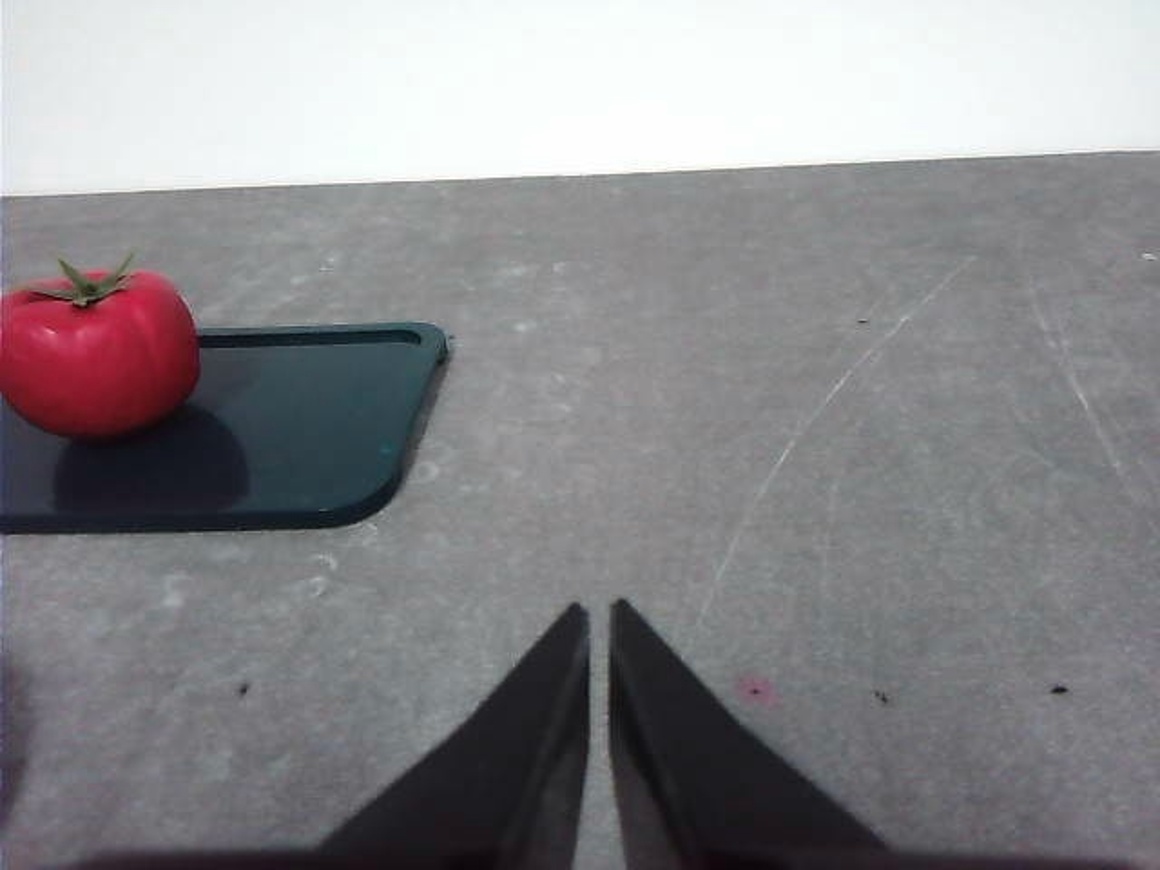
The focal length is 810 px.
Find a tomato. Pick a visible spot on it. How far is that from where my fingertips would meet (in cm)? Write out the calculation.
Where the fingertips would meet: pixel (600, 628), depth: about 12.3 cm
Tomato: pixel (98, 345), depth: about 33.7 cm
Forward = object depth - fingertip depth = 33.7 - 12.3 = 21.4 cm
Right of the fingertips: about -20.4 cm
Down from the fingertips: about -6.5 cm
Total distance = sqrt(forward^2 + right^2 + down^2) = sqrt(21.4^2 + (-20.4)^2 + (-6.5)^2) = 30.3 cm
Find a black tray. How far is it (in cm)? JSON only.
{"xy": [296, 430], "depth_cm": 36.7}
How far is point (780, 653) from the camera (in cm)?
25.8
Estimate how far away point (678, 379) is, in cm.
40.0
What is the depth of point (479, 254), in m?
0.543
